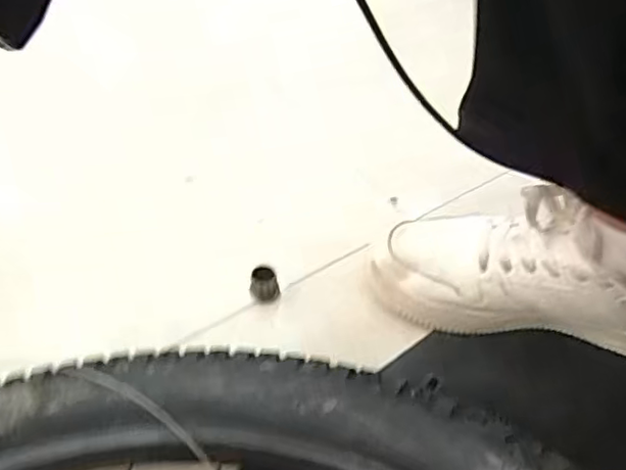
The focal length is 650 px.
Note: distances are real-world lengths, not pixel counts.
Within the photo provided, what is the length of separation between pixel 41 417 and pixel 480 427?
0.272 m

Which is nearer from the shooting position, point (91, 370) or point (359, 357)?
point (91, 370)

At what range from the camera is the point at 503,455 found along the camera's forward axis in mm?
358

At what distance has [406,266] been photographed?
51.6 centimetres

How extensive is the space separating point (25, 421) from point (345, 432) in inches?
7.98

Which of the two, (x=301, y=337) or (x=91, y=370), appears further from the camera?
(x=301, y=337)

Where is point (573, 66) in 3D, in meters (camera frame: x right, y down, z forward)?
(0.169, -0.109, 0.415)

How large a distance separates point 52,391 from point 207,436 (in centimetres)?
10.7

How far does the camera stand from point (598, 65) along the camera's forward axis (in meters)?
0.411

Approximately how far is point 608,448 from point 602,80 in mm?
258

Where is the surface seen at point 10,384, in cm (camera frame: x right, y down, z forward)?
(-20.0, 9.9, 43.5)

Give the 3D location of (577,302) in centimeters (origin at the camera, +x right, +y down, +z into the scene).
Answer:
(19.7, 5.1, 47.5)

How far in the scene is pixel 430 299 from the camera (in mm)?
521

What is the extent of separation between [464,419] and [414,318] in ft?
0.535

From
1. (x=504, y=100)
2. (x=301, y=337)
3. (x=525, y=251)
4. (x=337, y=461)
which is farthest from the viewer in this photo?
(x=301, y=337)

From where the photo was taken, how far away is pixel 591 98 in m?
0.420

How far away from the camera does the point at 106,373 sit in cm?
42.8

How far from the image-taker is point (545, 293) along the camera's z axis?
0.483 meters

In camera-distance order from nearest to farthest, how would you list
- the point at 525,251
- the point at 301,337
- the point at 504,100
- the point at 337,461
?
the point at 337,461 < the point at 504,100 < the point at 525,251 < the point at 301,337

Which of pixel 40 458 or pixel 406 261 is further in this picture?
pixel 406 261

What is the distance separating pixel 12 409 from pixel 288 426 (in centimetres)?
17.7

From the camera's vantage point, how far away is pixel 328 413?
390 mm

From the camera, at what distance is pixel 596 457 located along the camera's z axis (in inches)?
17.76
